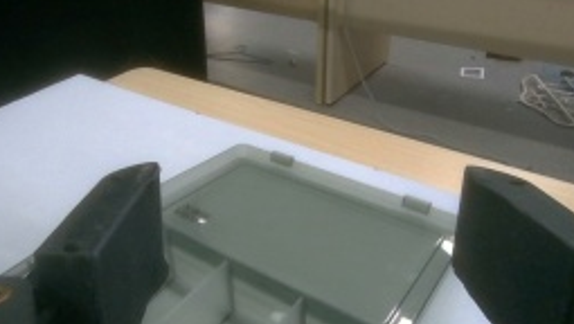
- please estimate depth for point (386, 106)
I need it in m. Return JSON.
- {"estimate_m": 1.96}
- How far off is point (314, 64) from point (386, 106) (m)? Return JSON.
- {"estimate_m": 0.48}
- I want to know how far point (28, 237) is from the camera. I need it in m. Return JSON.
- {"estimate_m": 0.35}
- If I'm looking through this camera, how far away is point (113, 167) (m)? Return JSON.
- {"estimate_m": 0.42}
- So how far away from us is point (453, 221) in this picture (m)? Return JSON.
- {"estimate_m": 0.35}
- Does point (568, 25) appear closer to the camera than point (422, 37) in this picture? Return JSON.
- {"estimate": true}
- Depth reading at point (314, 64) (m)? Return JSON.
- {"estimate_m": 2.27}
